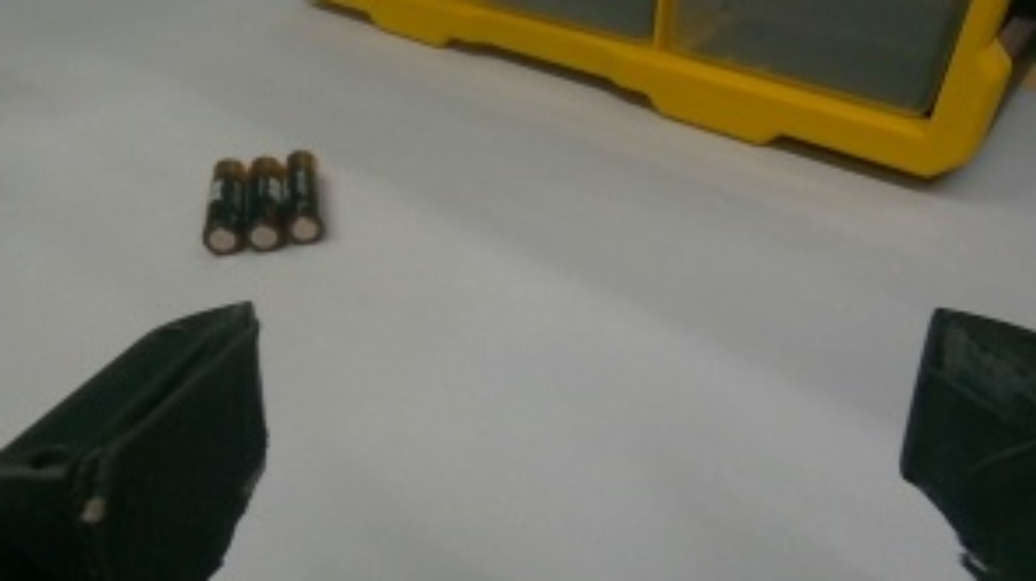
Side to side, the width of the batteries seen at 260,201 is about 4.0 centimetres.
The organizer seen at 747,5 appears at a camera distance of 31.0 centimetres.
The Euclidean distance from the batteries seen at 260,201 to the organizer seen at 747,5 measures 21.0 centimetres.
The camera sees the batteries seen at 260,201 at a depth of 28.7 centimetres.
